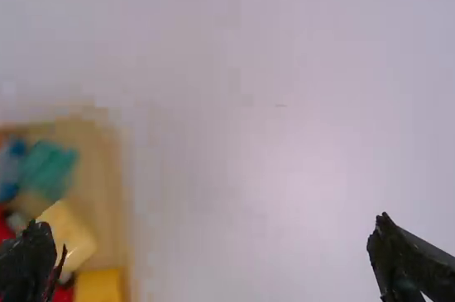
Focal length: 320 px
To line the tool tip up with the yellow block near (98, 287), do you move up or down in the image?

Down

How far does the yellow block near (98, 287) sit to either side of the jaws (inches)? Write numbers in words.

Three inches left

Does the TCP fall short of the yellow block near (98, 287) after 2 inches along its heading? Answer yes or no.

Yes

